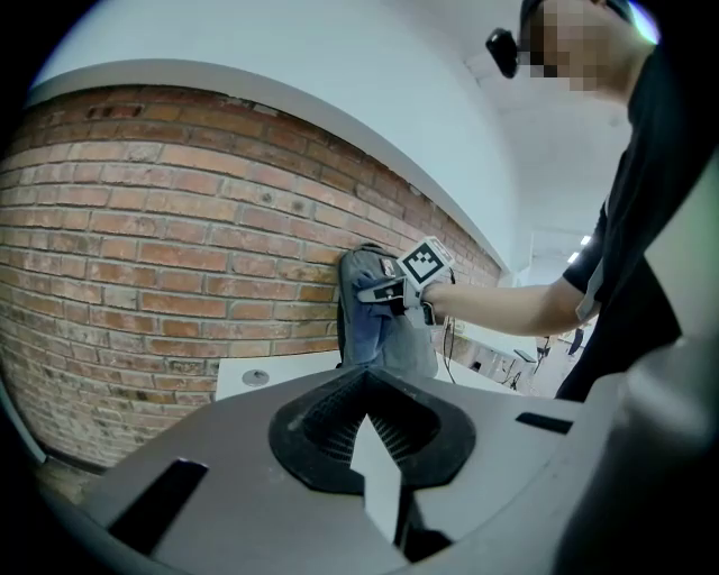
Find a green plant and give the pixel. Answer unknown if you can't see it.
unknown
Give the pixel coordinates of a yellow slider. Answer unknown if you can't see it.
unknown
Estimate the true distance between the spot at (431, 147) and the backpack seen at (376, 327). (Unit: centimeters)
Answer unknown if you can't see it.
Just about 61.7 cm.
What's the camera depth reading for the spot at (474, 309), in centimeters?
26.4 cm.
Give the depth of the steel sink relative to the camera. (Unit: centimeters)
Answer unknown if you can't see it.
unknown
